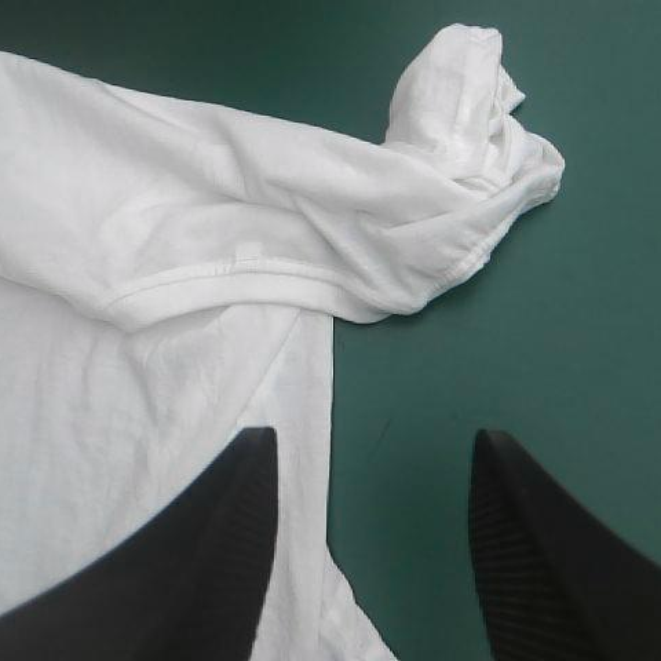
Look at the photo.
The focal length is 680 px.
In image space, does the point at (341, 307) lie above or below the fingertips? above
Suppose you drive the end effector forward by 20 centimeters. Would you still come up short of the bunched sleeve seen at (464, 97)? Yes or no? yes
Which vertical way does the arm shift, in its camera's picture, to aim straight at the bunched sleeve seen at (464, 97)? up
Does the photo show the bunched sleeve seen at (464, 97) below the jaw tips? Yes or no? no
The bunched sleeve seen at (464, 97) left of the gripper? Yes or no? no
